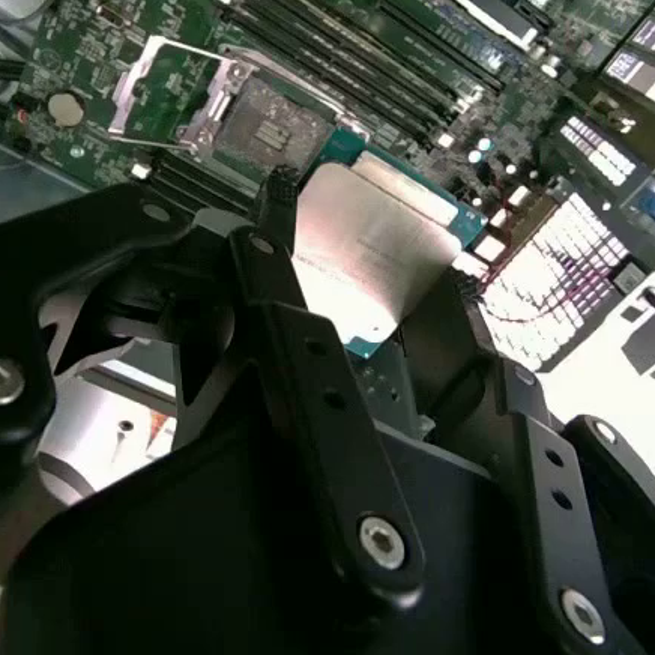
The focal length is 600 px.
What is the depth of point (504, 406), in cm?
10.6
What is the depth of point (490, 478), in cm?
9.1
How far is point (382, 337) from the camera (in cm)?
16.1
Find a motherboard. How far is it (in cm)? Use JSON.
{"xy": [211, 60], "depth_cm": 34.3}
